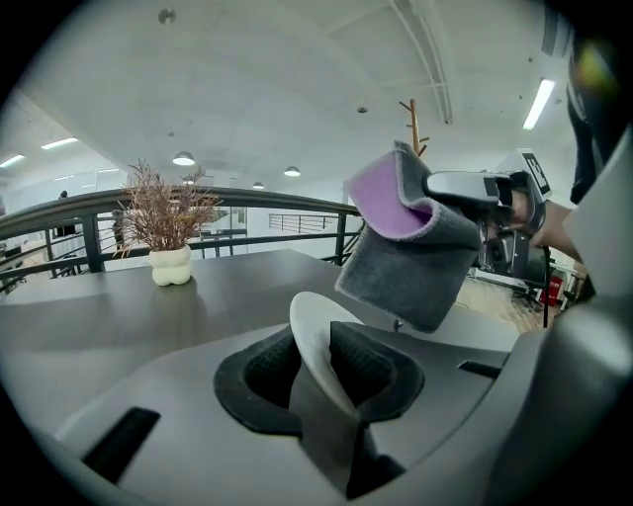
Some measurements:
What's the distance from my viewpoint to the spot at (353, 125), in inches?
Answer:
Roughly 130.5 inches from the viewpoint.
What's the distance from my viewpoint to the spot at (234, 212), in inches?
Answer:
Roughly 278.0 inches from the viewpoint.
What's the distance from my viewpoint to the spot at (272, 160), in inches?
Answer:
Roughly 209.1 inches from the viewpoint.
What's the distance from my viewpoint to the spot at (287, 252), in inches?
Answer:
Roughly 25.8 inches from the viewpoint.
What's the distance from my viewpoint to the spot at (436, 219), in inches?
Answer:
Roughly 3.5 inches from the viewpoint.
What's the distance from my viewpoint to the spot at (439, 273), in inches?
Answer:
Roughly 5.2 inches from the viewpoint.
